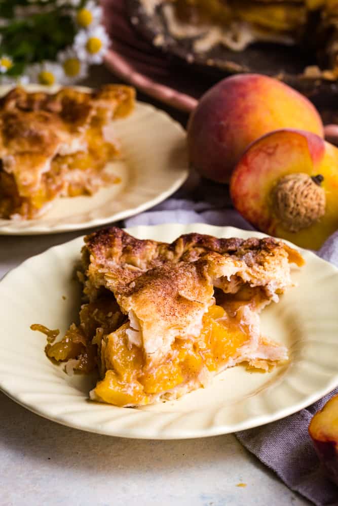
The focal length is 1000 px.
is the white daisy flower at column 91, row 44 further away than 300 mm from cam
Write 1 for yes and 0 for no.

1

How far is the point at column 252, row 382 from me, looking through this camera? Tell me briefly.

About 373 mm.

What distance separates the point at column 187, row 65 from the camera? Tell me briefly.

About 588 mm from the camera.

